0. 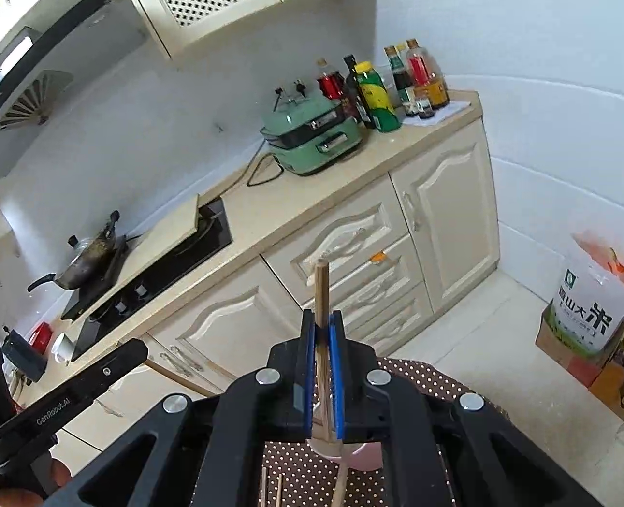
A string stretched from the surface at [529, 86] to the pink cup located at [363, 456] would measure 86 centimeters.
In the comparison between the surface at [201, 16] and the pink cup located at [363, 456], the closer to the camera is the pink cup located at [363, 456].
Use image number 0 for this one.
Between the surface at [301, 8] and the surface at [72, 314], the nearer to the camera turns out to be the surface at [72, 314].
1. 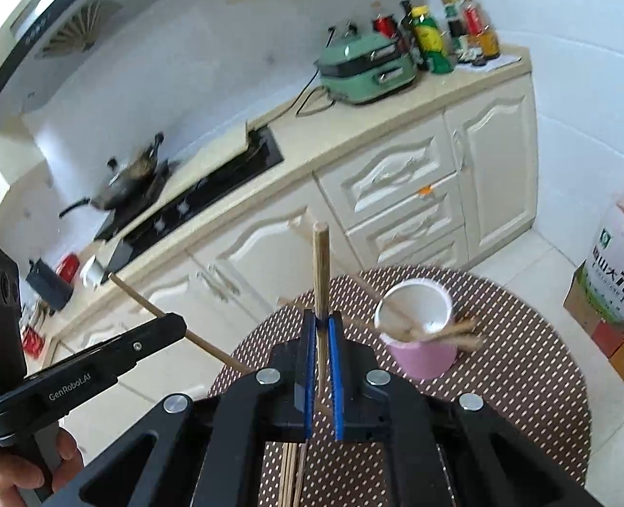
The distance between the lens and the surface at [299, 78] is 104 centimeters.
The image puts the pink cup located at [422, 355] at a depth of 27 centimeters.
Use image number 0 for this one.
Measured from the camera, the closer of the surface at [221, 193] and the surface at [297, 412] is the surface at [297, 412].
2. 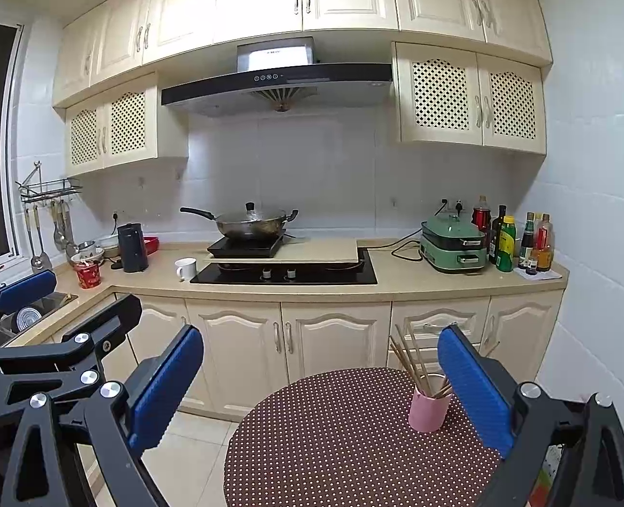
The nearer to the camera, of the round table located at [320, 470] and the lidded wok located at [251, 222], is the round table.
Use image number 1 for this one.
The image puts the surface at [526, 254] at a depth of 104 centimeters.
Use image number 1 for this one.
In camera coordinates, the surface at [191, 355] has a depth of 103 centimeters.
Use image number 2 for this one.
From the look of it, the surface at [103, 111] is 114 centimeters from the camera.
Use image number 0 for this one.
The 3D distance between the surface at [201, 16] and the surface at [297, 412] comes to 94 centimeters.
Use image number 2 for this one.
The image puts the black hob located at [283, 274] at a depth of 116 centimeters.
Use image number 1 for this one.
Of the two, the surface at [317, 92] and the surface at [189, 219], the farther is the surface at [317, 92].
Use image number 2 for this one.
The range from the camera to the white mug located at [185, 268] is 114 centimeters.
